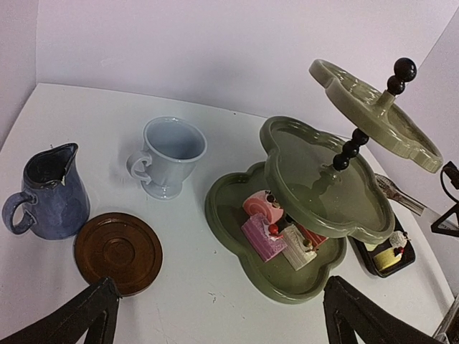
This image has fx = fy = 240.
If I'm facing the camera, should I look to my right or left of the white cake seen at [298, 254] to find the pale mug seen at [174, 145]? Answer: right
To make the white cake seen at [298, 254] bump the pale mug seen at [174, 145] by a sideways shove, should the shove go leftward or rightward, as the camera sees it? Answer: leftward
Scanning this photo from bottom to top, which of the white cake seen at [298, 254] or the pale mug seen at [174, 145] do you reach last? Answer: the pale mug
